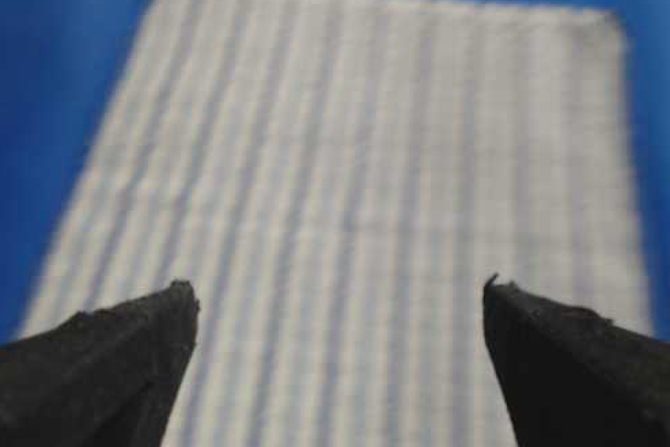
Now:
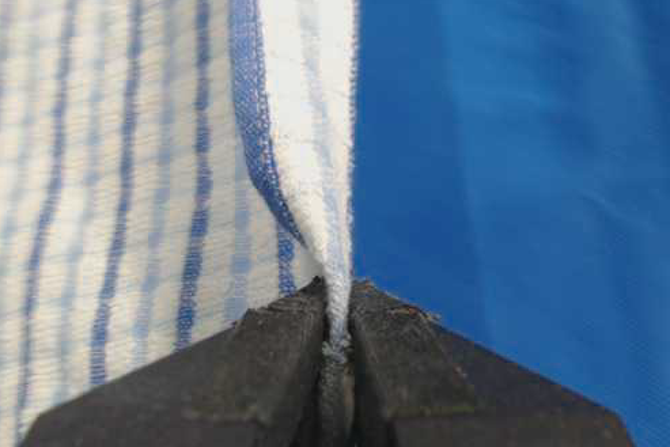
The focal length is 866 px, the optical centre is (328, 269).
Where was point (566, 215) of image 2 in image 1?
out of view
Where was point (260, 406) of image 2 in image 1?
on the gripper
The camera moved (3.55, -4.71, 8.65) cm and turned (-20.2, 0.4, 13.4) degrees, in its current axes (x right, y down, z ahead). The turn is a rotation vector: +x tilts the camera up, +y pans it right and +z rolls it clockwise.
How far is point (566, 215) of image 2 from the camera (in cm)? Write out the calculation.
In image 1: out of view, so can't triangulate
Estimated depth ≈ 23.6 cm
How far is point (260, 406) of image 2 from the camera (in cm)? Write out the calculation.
In image 1: it moves with the camera, so can't triangulate
Estimated depth ≈ 8.8 cm
